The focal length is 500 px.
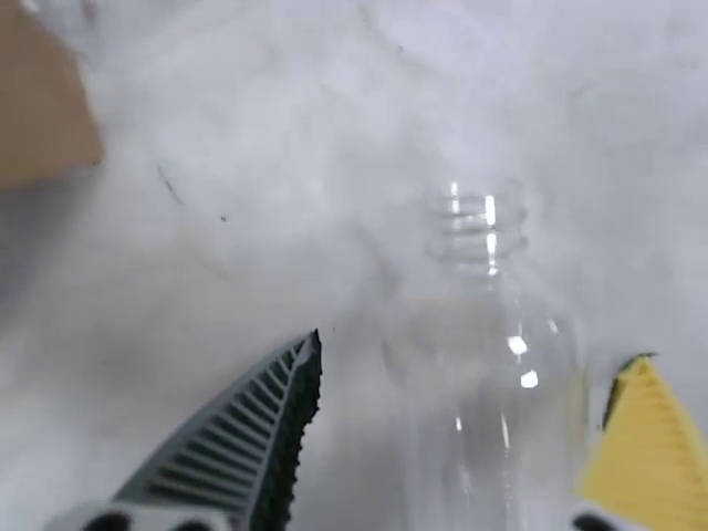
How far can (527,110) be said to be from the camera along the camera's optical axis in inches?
4.73

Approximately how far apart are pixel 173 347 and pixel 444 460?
82mm

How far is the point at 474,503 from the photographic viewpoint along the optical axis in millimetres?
149

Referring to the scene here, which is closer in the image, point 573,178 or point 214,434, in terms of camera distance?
point 214,434

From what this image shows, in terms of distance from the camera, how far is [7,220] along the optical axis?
0.121 meters

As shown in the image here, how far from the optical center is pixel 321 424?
0.140 meters

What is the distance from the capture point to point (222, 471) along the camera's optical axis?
0.086 meters

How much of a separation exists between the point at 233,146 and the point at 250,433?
0.066 m

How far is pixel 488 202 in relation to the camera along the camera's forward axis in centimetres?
12.5

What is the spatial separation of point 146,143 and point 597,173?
0.110 meters

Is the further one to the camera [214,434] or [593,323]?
[593,323]

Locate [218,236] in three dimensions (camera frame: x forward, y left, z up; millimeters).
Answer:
(124, 34, 8)

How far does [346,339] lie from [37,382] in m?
0.083

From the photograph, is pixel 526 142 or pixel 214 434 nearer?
pixel 214 434

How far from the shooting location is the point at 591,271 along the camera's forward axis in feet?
0.431

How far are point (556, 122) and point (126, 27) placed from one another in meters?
0.102

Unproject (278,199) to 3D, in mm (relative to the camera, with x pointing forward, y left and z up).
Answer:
(123, 19, 17)

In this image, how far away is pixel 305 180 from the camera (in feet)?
0.400

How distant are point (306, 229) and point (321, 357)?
3.5 centimetres

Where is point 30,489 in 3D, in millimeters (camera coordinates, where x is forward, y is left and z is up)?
(142, 92, -63)

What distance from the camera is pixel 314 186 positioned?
0.122 m
